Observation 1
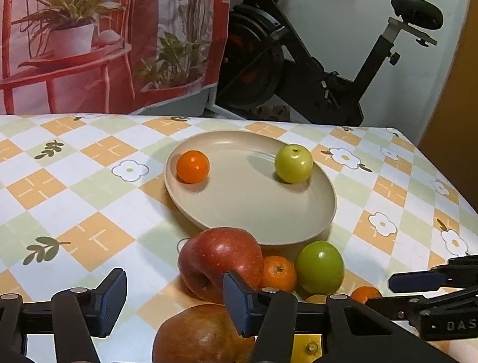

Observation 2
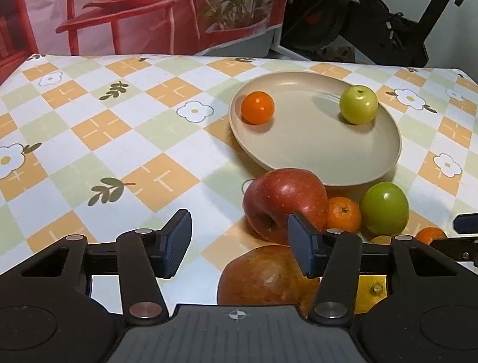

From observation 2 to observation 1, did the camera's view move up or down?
up
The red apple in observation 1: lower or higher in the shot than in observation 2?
lower
